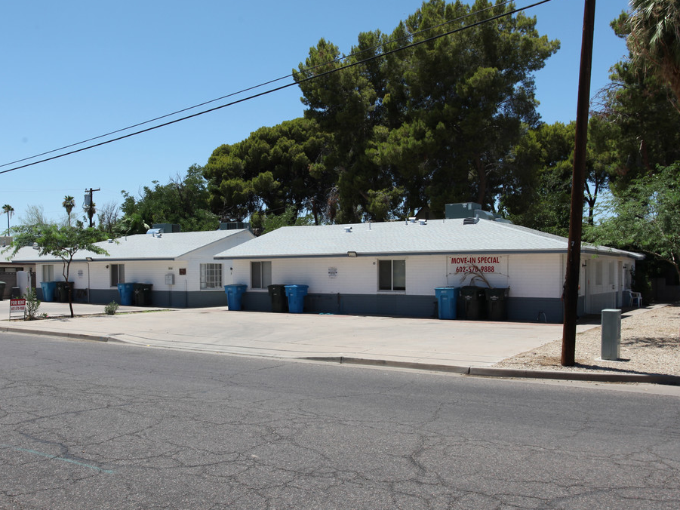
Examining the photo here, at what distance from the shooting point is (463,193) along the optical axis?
35580mm

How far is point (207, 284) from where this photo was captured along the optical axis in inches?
1225

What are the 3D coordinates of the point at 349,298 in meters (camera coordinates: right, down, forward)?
(0.36, 1.72, 24.91)

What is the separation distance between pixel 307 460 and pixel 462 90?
31.5m

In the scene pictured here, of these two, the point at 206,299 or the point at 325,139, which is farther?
the point at 325,139

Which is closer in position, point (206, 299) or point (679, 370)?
point (679, 370)

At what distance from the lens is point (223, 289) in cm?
3151

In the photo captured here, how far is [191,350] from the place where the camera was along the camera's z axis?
15.2 m

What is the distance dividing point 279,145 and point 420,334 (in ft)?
112

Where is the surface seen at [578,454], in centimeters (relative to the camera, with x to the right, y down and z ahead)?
(233, 195, 622)

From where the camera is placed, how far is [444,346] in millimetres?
14327

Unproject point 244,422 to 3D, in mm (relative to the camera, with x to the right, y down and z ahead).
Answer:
(-1136, 1995, 7485)

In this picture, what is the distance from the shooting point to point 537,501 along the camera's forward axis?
497 centimetres

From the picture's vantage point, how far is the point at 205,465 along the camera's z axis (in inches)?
229

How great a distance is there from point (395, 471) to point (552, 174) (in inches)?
1604

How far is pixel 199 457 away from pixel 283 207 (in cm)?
4321

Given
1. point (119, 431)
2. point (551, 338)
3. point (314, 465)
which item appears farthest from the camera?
point (551, 338)

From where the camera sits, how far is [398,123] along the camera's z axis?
133ft

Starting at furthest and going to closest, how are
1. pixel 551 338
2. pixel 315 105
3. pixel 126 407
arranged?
pixel 315 105 → pixel 551 338 → pixel 126 407

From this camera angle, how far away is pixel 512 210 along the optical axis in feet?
126

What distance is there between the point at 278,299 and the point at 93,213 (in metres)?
37.4

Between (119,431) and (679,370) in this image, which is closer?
(119,431)

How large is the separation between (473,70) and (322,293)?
1757cm
